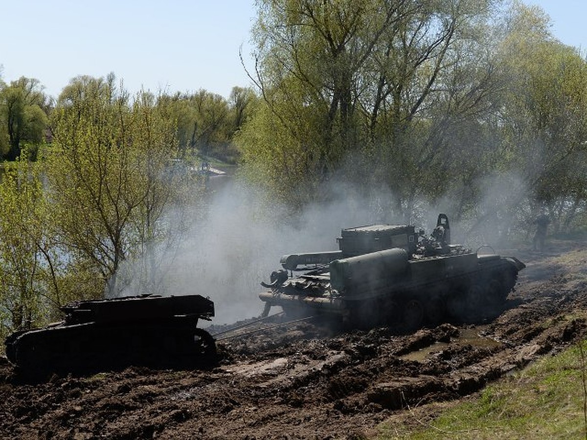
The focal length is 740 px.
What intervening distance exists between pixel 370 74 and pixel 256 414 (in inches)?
729

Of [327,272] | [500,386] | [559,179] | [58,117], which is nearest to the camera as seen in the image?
[500,386]

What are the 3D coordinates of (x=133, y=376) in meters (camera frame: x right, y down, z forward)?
(-2.37, 2.33, 10.95)

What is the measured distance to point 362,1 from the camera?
82.1ft

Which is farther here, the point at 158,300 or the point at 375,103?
the point at 375,103

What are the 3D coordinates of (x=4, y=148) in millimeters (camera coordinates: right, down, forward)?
(-17755, -4375, 45250)

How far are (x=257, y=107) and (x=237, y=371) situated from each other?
56.8 ft

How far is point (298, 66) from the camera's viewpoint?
2509 centimetres

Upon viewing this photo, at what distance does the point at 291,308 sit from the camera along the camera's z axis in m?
15.2

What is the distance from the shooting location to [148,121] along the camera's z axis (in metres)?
21.5

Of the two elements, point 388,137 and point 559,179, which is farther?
point 559,179

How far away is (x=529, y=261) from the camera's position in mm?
26234

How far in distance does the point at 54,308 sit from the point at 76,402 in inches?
479

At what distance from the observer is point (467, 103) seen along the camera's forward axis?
2702 cm

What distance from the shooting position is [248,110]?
33156 millimetres

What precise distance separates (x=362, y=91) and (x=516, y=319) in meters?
12.6

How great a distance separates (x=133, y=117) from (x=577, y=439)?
56.3 ft

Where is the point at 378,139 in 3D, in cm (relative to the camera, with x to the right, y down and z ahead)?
(302, -286, 2617)

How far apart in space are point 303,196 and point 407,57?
6151mm

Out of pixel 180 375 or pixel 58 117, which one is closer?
pixel 180 375

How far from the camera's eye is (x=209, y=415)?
9.14m

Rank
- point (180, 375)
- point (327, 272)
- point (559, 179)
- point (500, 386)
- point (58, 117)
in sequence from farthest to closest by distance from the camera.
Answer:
point (559, 179), point (58, 117), point (327, 272), point (180, 375), point (500, 386)

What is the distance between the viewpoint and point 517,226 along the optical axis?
34.0 metres
